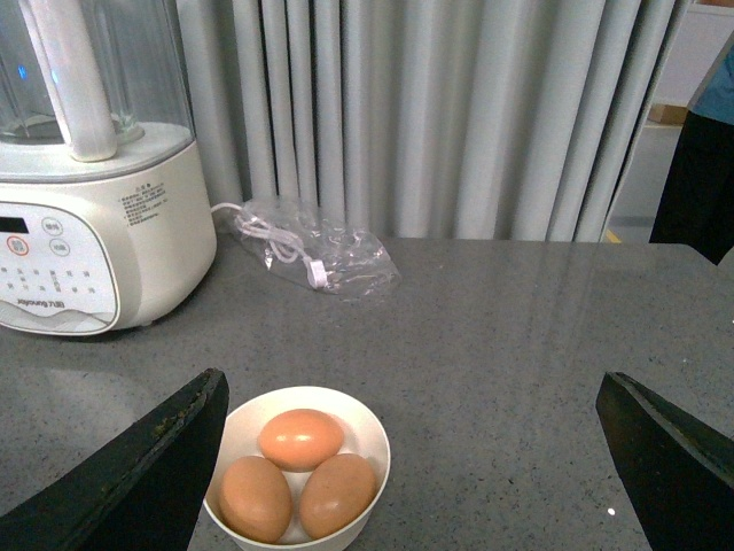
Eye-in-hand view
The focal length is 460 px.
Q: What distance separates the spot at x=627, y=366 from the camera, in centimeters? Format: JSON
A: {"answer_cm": 43.3}
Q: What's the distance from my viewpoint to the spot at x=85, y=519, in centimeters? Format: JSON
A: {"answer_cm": 6.1}
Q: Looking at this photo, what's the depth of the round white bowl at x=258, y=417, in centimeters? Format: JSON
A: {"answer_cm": 32.1}
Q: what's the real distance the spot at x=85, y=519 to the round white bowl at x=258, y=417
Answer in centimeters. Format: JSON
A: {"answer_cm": 27.0}
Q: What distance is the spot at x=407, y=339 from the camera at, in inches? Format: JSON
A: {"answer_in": 18.3}
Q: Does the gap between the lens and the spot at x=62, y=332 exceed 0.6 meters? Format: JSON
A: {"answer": false}
